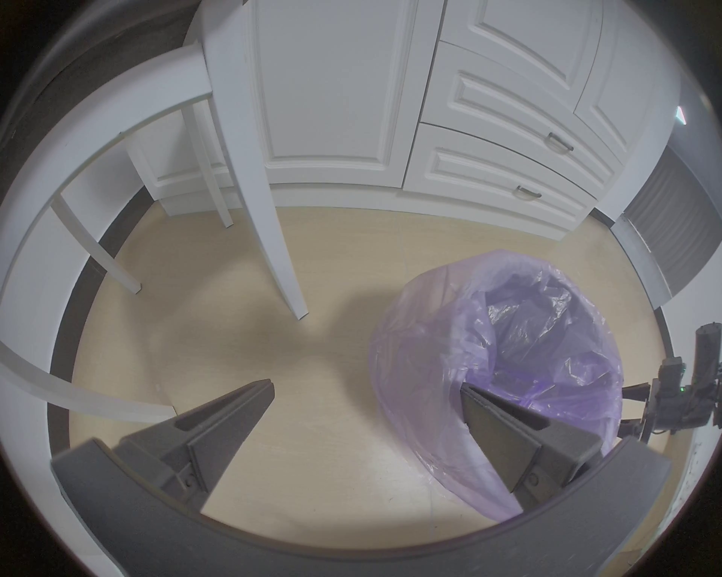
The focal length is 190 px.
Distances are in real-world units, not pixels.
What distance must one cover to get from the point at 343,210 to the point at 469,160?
0.367 meters

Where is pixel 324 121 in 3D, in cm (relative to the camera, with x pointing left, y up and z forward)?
(7.8, 35.5, 32.8)

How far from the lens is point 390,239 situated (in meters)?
0.494

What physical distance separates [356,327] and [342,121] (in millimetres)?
428

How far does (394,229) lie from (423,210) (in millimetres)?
128

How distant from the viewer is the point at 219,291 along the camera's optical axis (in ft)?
1.226

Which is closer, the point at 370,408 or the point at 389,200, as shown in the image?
the point at 370,408

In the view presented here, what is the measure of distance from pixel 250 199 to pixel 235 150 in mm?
44

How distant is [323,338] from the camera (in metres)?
0.347

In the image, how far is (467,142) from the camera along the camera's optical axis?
35.2cm

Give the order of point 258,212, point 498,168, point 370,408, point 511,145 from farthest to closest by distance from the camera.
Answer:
point 498,168
point 511,145
point 370,408
point 258,212

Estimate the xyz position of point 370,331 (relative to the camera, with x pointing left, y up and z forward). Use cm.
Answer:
(-1.8, -7.9, 36.2)

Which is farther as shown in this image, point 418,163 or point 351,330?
point 418,163

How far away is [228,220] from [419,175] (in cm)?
52.9

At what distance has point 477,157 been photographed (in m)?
0.381

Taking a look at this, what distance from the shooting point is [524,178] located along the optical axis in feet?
1.325

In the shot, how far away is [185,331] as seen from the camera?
31.8cm

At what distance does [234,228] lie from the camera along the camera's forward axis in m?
0.475

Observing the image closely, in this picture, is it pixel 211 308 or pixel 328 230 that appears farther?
pixel 328 230

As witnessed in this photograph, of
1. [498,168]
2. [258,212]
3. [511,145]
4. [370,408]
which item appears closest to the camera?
[258,212]

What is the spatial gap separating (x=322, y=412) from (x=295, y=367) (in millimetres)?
88

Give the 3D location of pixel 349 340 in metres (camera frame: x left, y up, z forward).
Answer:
(0.021, -0.094, 0.349)

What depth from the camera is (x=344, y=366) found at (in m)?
0.323
